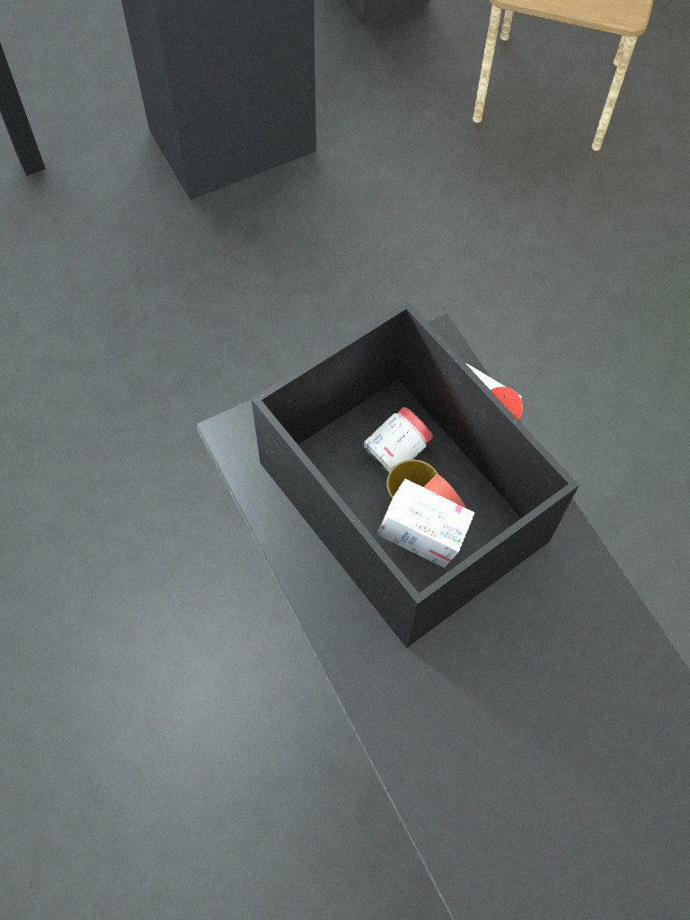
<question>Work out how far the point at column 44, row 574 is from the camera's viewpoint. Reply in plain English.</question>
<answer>The camera's distance to the point at column 44, row 574 comes out to 8.3ft.</answer>
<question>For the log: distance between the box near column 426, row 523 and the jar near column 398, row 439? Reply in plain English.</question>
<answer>The actual distance between the box near column 426, row 523 and the jar near column 398, row 439 is close to 0.8ft.</answer>
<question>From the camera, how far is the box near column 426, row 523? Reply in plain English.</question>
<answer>The depth of the box near column 426, row 523 is 4.8ft.</answer>
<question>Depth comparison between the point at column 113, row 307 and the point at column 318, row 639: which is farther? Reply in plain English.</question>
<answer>Between the point at column 318, row 639 and the point at column 113, row 307, the one that lies farther from the camera is the point at column 113, row 307.</answer>
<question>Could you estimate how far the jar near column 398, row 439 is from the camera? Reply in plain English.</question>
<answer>From the viewpoint of this photo, the jar near column 398, row 439 is 5.4ft away.</answer>
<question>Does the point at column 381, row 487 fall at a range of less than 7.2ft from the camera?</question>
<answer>yes</answer>
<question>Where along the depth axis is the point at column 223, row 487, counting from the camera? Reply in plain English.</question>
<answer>From where the picture was taken, the point at column 223, row 487 is about 8.6ft away.</answer>
